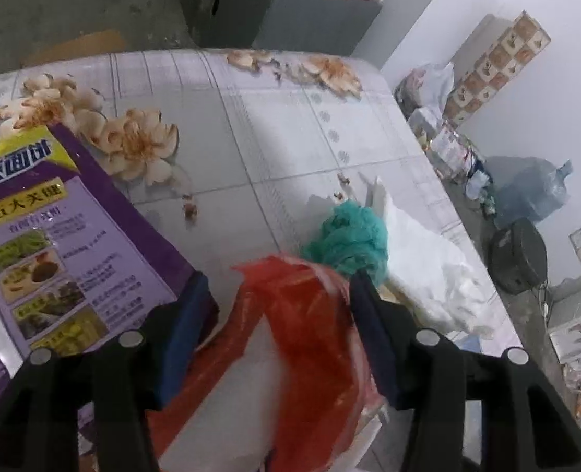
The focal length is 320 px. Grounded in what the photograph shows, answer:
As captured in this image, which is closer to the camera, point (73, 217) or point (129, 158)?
point (73, 217)

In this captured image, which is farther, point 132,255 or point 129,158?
point 129,158

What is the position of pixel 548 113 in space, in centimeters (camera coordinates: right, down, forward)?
(125.3, -54.1, 108.7)

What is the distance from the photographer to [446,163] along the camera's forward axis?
123.8 cm

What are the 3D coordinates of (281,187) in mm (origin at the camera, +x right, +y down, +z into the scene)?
(-8, -40, 262)

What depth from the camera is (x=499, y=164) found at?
1.42 m

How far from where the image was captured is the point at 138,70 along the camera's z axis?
0.24 meters

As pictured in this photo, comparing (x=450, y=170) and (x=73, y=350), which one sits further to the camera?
(x=450, y=170)

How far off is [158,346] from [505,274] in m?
1.34

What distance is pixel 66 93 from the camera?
0.661ft

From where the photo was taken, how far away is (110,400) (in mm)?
54

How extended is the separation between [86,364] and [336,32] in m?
1.20

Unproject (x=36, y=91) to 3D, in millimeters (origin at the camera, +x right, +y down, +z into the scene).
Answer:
(-217, -116, 188)

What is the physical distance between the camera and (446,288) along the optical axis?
0.29 m

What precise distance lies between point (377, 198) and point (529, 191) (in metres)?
1.35

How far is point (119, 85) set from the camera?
228 millimetres

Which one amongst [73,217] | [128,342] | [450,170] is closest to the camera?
[128,342]

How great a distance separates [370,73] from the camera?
0.40m

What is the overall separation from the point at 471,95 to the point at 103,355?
1.69 metres

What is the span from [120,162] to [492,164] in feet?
5.81

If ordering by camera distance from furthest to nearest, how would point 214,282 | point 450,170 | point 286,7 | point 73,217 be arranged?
point 450,170 → point 286,7 → point 214,282 → point 73,217

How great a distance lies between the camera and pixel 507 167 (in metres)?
1.39

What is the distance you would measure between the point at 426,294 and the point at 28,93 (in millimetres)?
391
